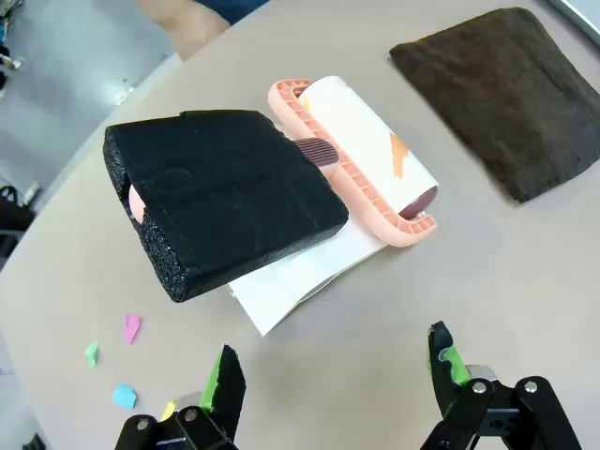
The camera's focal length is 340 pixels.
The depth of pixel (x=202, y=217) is 11.7 centimetres.
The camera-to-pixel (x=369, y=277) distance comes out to 23.4 centimetres.
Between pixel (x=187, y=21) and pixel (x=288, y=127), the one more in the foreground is pixel (x=288, y=127).
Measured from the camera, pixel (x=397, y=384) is 21.7 centimetres away.
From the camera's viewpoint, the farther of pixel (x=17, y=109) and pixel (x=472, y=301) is pixel (x=17, y=109).
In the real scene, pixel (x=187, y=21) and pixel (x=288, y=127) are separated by 28.5 centimetres, point to point.
